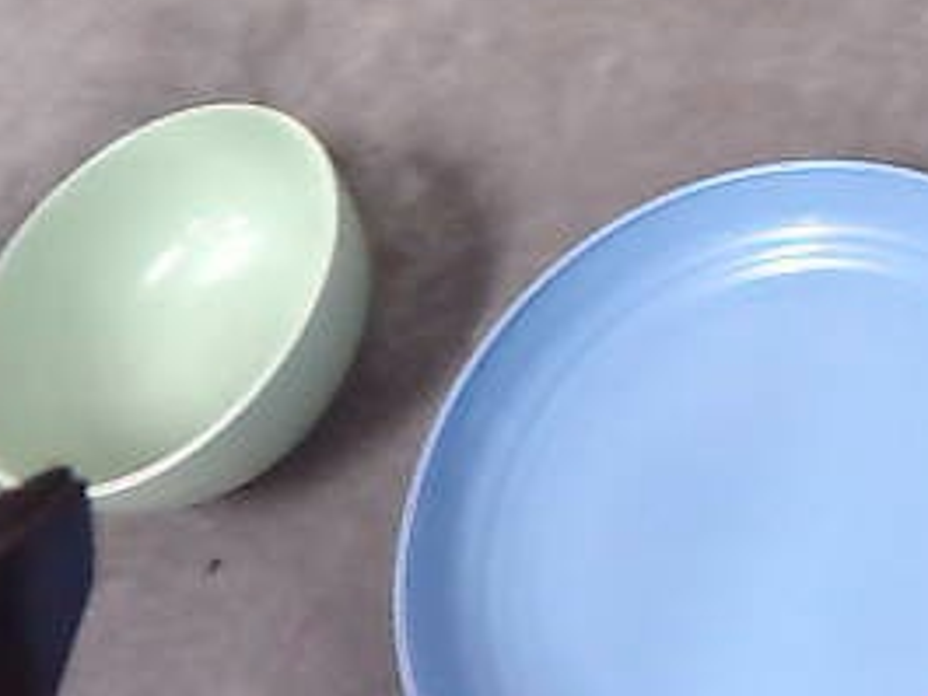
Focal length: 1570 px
Question: Give the pixel coordinates of a bowl.
Answer: (169, 302)

Question: Find a plate. Give the pixel, then the depth in millimetres.
Answer: (782, 547), 405 millimetres

